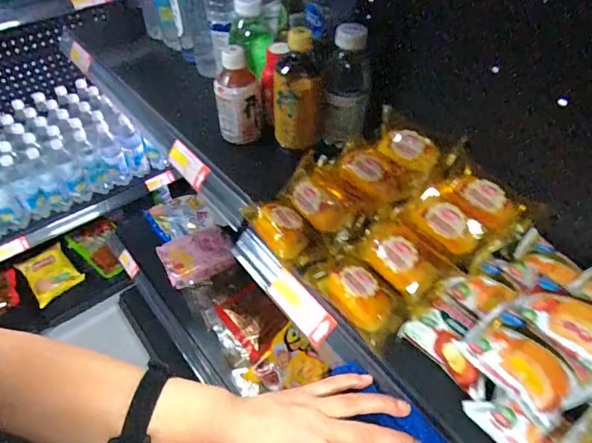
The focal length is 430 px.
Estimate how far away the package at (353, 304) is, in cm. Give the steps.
Endpoints: (318, 262), (390, 336)
Actual size ≈ 11.2 cm
Size in the image = √((390 − 318)² + (336 − 262)²) = 103 px
Depth = focal length × actual size / size in the image = 430 × 11.2 / 103 = 46.8 cm
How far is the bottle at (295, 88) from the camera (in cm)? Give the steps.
Endpoints: (298, 26), (297, 149)
Actual size ≈ 17.1 cm
Size in the image = √((298 − 297)² + (149 − 26)²) = 123 px
Depth = focal length × actual size / size in the image = 430 × 17.1 / 123 = 59.8 cm
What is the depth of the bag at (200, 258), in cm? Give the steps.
Endpoints: (165, 269), (232, 244)
Actual size ≈ 21.4 cm
Size in the image = √((232 − 165)² + (269 − 244)²) = 72 px
Depth = focal length × actual size / size in the image = 430 × 21.4 / 72 = 127.8 cm
